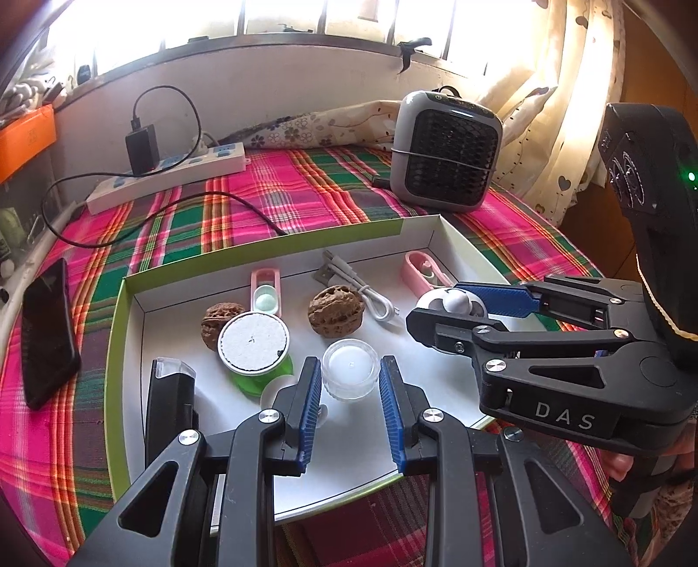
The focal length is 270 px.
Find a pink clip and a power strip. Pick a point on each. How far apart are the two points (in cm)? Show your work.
Pink clip: pixel (418, 262), depth: about 19.4 cm
Power strip: pixel (224, 160), depth: about 29.4 cm
Offset across the image: about 26.6 cm
Depth offset = 29.4 - 19.4 = 10.0 cm
Distance = sqrt(offset across the image^2 + depth offset^2) = sqrt(26.6^2 + 10.0^2) = 28.4 cm
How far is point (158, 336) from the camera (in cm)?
13.9
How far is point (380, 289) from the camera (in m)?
0.188
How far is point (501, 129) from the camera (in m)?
0.210
